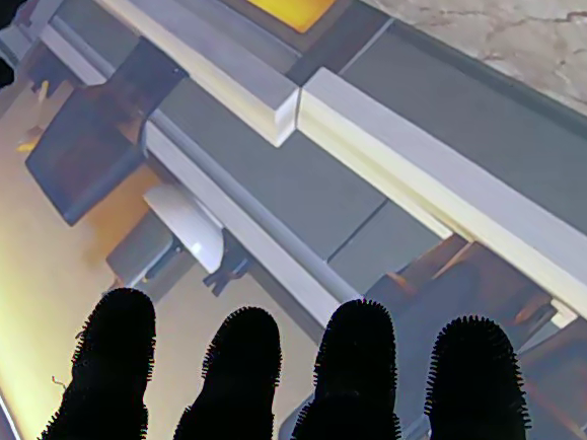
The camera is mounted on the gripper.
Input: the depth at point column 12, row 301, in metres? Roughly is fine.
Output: Maybe 0.71 metres.
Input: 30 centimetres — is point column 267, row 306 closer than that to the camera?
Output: No.
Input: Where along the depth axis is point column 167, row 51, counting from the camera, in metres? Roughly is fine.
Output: Depth: 0.73 metres.
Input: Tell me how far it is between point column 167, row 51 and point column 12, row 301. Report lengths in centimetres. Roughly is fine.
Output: It's about 40 centimetres.
